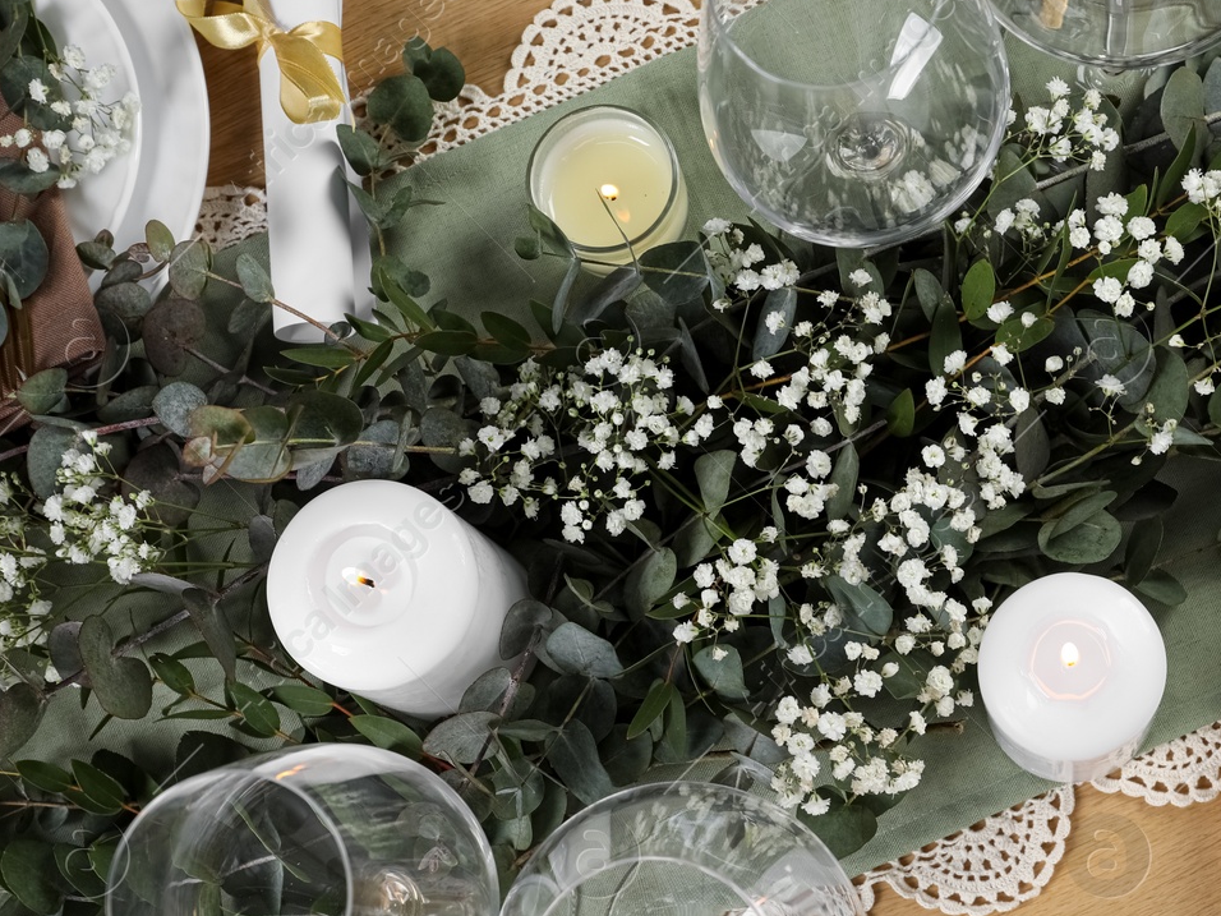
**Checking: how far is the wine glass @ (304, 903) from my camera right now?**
About 18.9 in from the camera.

